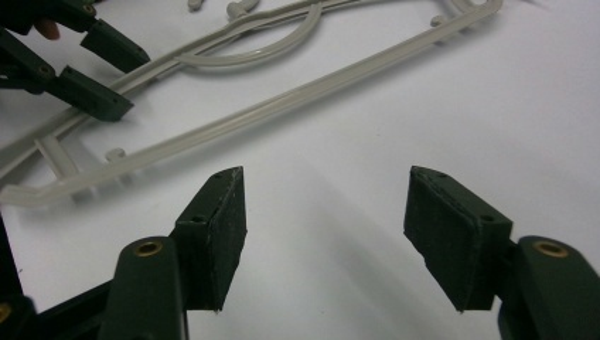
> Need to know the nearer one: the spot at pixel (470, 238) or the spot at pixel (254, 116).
The spot at pixel (470, 238)
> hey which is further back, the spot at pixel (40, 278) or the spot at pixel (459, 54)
The spot at pixel (459, 54)
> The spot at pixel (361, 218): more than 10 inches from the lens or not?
Nope
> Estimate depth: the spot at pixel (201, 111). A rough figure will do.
~8 inches
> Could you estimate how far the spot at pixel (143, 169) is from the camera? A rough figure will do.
~7 inches
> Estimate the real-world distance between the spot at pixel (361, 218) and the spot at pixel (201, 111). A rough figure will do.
~5 inches
